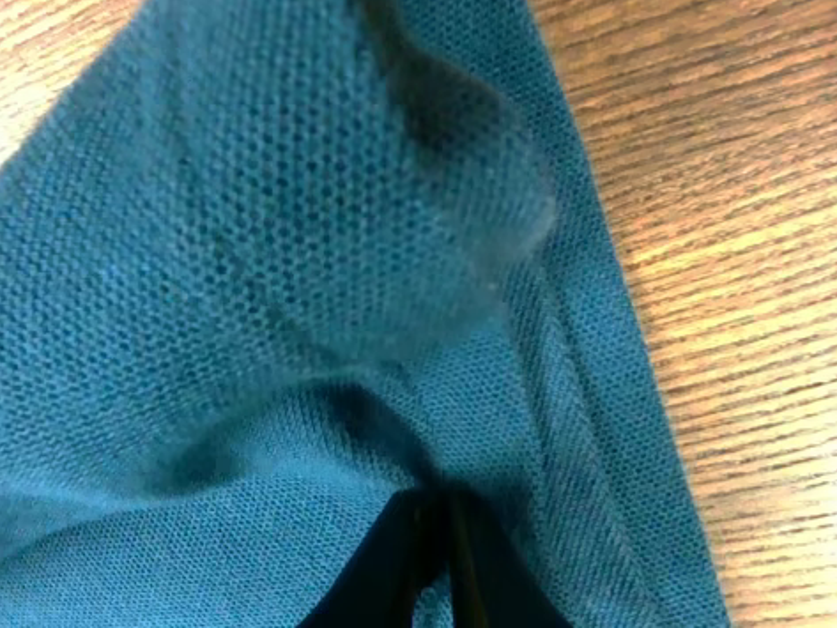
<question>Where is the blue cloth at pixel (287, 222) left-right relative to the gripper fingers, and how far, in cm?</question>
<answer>I'd say 1.1 centimeters left.</answer>
